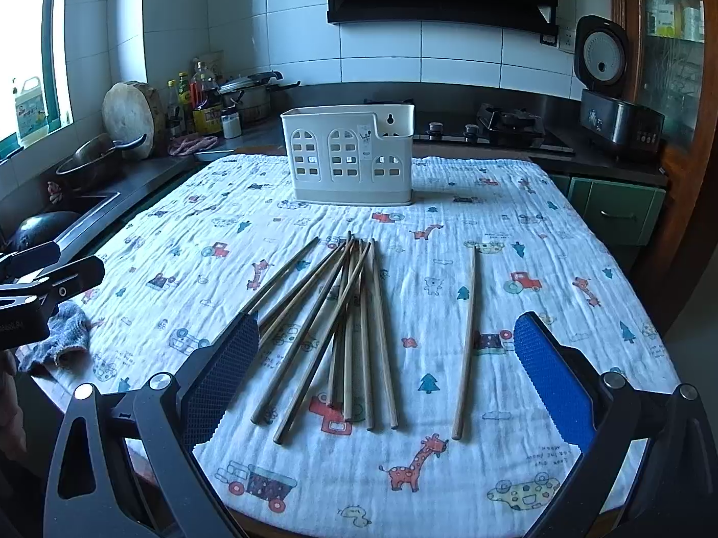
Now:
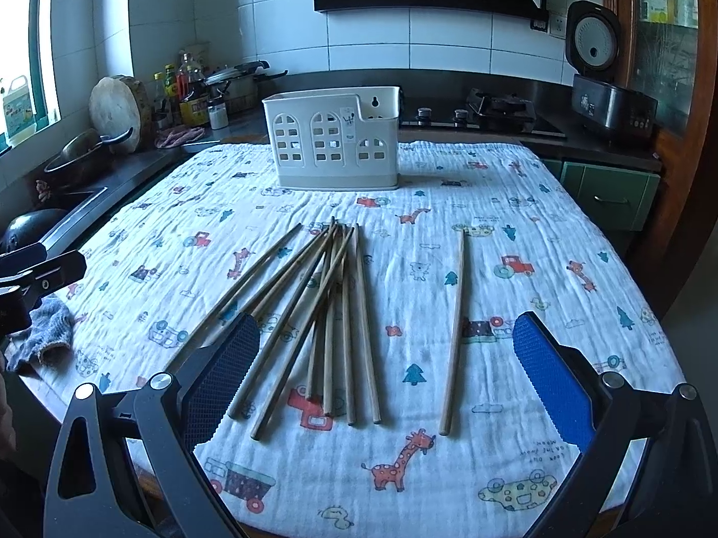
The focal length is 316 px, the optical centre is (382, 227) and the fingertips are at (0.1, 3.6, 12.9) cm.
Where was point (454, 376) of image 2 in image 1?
[466, 385]
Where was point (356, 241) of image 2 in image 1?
[373, 256]
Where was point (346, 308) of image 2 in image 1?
[364, 320]
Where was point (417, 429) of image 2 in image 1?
[431, 434]
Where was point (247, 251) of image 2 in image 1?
[265, 263]
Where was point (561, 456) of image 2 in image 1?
[564, 460]
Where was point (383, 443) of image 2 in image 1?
[399, 447]
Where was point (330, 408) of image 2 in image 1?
[350, 414]
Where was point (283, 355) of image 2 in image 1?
[304, 364]
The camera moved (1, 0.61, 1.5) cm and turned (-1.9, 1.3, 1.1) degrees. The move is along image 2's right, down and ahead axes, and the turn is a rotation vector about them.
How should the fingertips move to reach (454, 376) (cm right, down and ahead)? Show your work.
Same point in image 1: (466, 385)
Lens distortion: too large to triangulate
Estimated depth: about 20.1 cm
Right of the camera: about 5.1 cm
Down from the camera: about 10.5 cm
Offset = (right, down, depth) - fingertips = (5.1, 10.5, 20.1) - (0.1, 3.6, 12.9) = (5.0, 6.9, 7.2) cm
Is that point where the fingertips would close? no
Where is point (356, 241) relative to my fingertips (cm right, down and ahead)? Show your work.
Same point in image 1: (373, 256)
Lens distortion: small
With the camera's turn undone = (373, 256) rotated by (1.9, -1.3, -1.1) degrees = (366, 246)
Parallax in x = 366 - 356 = 10 px
Pixels from centre = 366 - 382 = -16 px
Depth = (focal length * move right - pixels from centre * move ahead) / parallax = (316 * 1 - (-16) * 1.5) / 10 = (316 - (-24)) / 10 = 340 / 10 = 34.0 cm
Right of the camera = (x - centre x) * depth / focal length = (356 - 382) * 34.0 / 316 = -2.8 cm
Down from the camera = (y - centre y) * depth / focal length = (241 - 227) * 34.0 / 316 = 1.5 cm
Offset = (right, down, depth) - fingertips = (-2.8, 1.5, 34.0) - (0.1, 3.6, 12.9) = (-2.9, -2.1, 21.1) cm
Is that point where the fingertips would close? no
